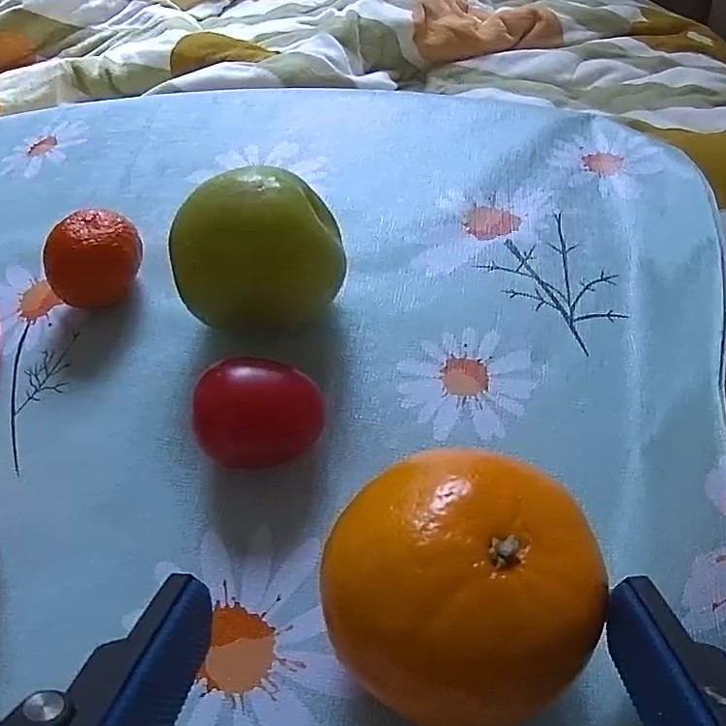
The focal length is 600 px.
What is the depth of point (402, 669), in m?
0.099
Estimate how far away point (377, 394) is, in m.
0.174
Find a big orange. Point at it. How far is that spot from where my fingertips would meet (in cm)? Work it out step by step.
Where the fingertips would meet: pixel (409, 594), depth ≈ 12.9 cm
Big orange: pixel (464, 587), depth ≈ 9.7 cm
Forward = object depth - fingertip depth = 9.7 - 12.9 = -3.2 cm
Right of the fingertips ≈ 0.9 cm
Down from the fingertips ≈ -1.0 cm
Straight-line distance = √(forward² + right² + down²) = √((-3.2)² + 0.9² + (-1.0)²) = 3.5 cm
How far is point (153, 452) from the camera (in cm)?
16.3
